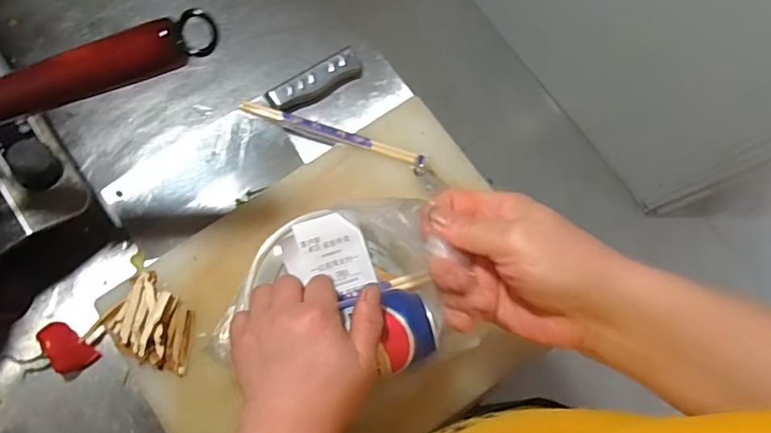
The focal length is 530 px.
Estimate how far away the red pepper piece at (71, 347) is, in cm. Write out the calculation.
Edges: (43, 327), (85, 369)
Physical span ≈ 5.6 cm
Apparent span = sqrt((85 - 43)^2 + (369 - 327)^2) = 59 px
Depth = focal length * physical span / apparent span = 530 * 5.6 / 59 = 50.3 cm
